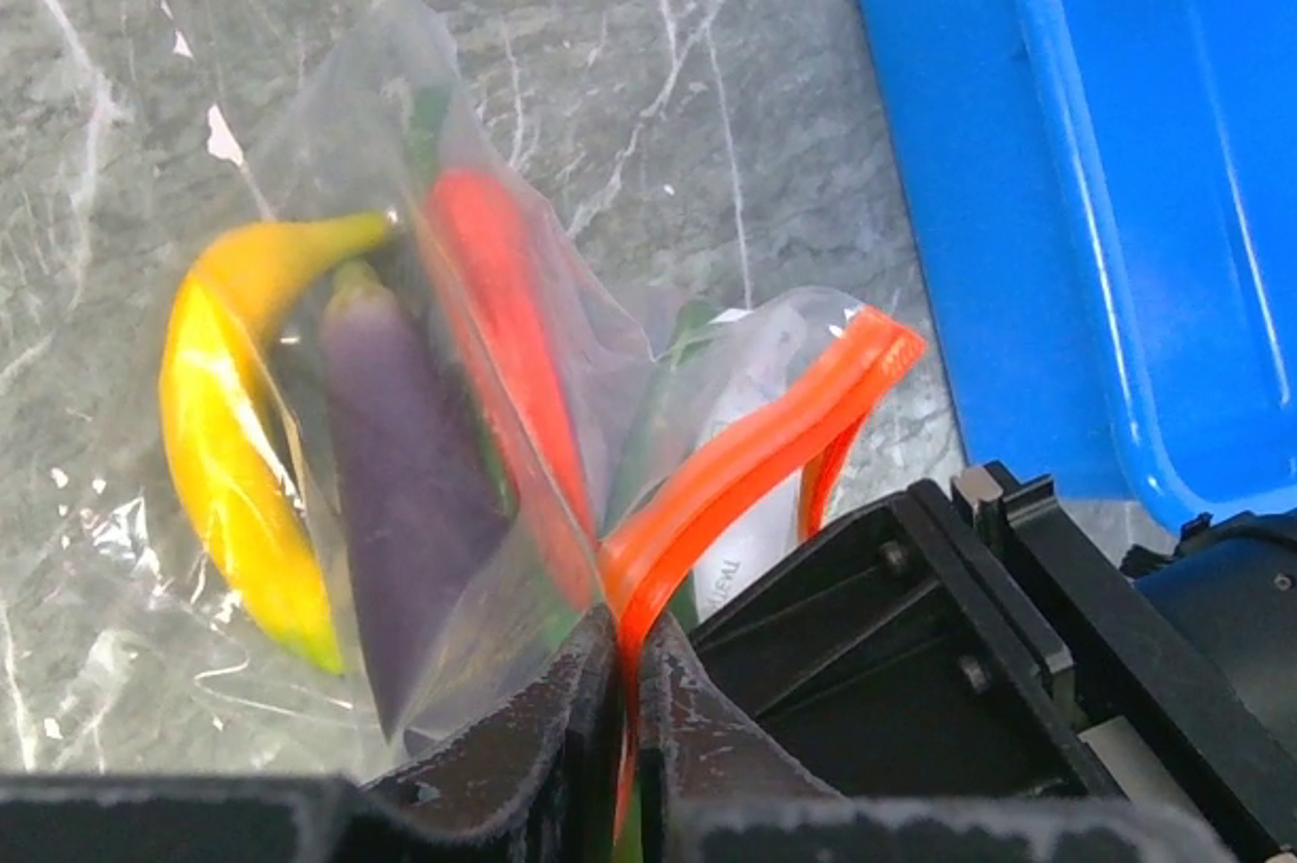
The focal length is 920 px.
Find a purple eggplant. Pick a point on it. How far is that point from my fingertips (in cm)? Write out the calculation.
Where the fingertips would meet: at (630, 621), depth ≈ 14.9 cm
Purple eggplant: at (424, 519), depth ≈ 31.3 cm
Forward = object depth − fingertip depth = 31.3 − 14.9 = 16.4 cm
Right of the fingertips ≈ -7.8 cm
Down from the fingertips ≈ -1.5 cm
Total distance = √(forward² + right² + down²) = √(16.4² + (-7.8)² + (-1.5)²) = 18.2 cm
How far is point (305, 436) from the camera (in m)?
0.309
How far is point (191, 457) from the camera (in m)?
0.288
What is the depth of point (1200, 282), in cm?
52.6
